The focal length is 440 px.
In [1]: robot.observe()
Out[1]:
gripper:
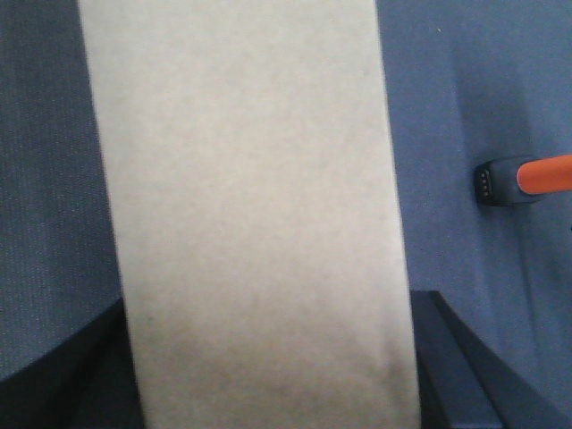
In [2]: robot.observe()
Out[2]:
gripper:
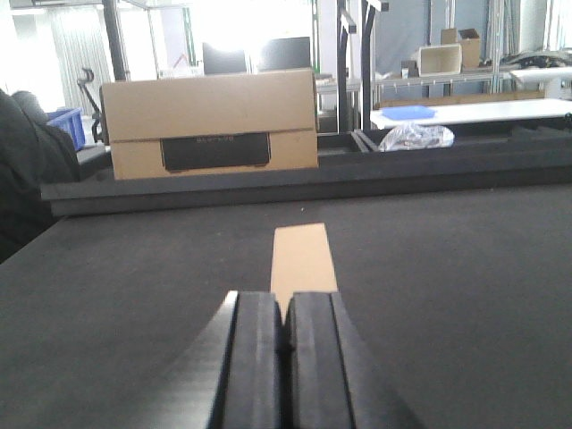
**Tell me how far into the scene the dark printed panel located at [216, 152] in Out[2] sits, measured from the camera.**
Approximately 39.2 inches.

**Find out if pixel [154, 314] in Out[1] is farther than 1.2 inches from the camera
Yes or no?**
Yes.

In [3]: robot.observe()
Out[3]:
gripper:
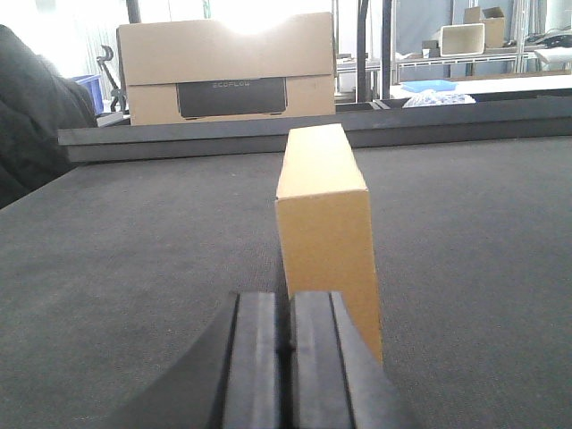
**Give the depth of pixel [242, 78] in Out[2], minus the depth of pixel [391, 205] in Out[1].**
34.5 inches.

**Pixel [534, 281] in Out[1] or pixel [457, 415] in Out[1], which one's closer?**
Pixel [457, 415] in Out[1].

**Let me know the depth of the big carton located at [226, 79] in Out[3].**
Approximately 38.3 inches.

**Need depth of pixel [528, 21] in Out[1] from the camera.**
Approximately 18.8 inches.

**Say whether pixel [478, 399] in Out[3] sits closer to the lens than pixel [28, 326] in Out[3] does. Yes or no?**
Yes.

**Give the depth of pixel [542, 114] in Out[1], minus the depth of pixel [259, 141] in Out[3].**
-20.3 inches.

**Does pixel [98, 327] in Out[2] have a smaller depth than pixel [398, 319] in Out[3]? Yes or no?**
No.

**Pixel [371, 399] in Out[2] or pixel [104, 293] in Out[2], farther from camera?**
Pixel [104, 293] in Out[2].

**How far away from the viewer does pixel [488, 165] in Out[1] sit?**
Approximately 16.6 inches.

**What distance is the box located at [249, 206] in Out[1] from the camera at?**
Approximately 3.0 inches.

